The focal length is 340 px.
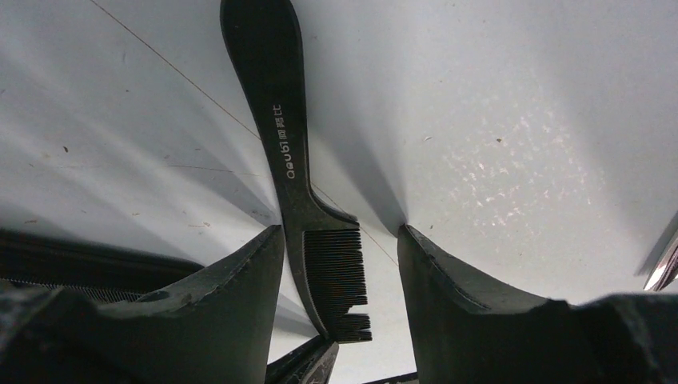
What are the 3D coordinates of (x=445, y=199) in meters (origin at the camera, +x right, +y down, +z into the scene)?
(0.041, 0.002, 0.136)

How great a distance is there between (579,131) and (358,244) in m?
0.094

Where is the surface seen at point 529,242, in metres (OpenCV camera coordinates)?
(0.083, 0.022, 0.151)

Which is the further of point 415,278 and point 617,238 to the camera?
point 617,238

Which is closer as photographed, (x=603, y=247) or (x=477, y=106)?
(x=477, y=106)

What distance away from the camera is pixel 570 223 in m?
0.141

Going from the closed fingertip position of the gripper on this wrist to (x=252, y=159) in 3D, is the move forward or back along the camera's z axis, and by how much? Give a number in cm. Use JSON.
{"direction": "back", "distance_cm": 2.2}

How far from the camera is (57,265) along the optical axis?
0.161 m

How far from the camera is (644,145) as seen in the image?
11.5 cm

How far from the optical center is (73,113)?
118mm

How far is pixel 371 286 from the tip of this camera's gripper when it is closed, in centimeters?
4.7

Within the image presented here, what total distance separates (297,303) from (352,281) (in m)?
0.040

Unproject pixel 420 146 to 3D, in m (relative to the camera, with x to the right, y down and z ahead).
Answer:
(0.027, -0.017, 0.120)

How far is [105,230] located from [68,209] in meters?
0.017

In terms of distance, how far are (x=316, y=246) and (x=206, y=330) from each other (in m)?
0.091

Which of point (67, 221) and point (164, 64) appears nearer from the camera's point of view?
point (164, 64)

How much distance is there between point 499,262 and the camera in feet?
0.527

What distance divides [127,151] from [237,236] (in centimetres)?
5.7

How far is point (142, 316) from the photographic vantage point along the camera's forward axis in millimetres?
46

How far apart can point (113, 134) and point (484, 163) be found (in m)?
0.134

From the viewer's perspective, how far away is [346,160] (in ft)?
0.413

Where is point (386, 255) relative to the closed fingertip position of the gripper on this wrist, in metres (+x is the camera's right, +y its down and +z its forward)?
(0.022, 0.012, 0.012)

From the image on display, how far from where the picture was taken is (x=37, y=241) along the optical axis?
0.163 m

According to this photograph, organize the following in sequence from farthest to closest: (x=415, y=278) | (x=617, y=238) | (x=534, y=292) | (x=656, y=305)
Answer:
(x=534, y=292) > (x=617, y=238) > (x=415, y=278) > (x=656, y=305)

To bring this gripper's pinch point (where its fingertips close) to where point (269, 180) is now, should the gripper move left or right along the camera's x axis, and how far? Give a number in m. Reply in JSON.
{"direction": "left", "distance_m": 0.028}

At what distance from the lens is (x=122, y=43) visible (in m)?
0.101

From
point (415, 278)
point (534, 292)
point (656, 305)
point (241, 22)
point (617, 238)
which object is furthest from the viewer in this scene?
point (534, 292)
